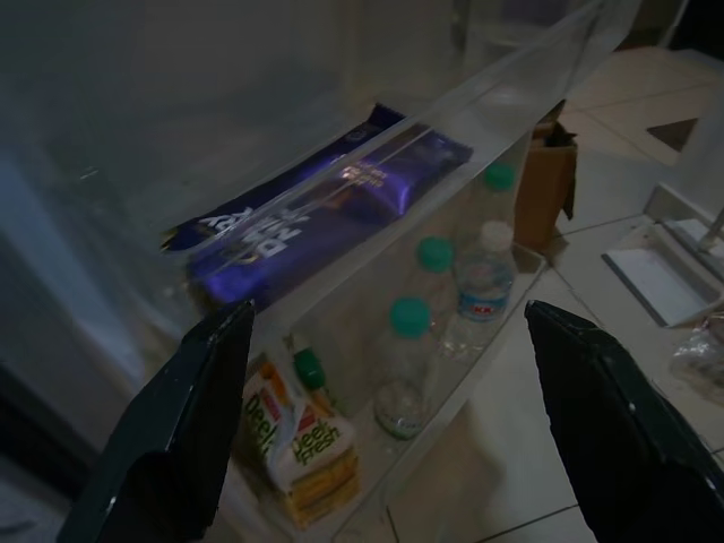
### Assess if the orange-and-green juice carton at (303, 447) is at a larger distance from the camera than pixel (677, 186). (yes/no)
No

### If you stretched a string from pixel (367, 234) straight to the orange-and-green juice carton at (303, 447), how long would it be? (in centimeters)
~19.5 centimeters

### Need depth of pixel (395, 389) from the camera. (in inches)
~15.7 inches

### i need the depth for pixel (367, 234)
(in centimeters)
~17.7 centimeters

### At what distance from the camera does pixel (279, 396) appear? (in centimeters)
~31.1 centimeters

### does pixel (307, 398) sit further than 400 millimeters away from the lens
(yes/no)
No

